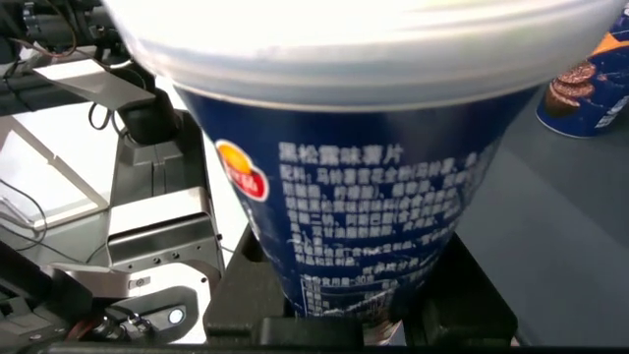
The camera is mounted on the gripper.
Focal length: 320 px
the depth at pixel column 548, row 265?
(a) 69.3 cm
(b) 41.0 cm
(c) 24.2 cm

c

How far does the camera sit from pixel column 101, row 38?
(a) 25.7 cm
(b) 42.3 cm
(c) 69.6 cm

b

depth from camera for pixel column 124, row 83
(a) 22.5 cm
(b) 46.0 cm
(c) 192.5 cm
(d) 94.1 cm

b

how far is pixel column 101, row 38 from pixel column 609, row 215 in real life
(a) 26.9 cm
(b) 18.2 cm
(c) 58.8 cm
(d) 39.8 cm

c

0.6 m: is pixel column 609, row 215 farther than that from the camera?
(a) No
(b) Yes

a

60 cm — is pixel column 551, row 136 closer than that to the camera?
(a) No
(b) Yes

b

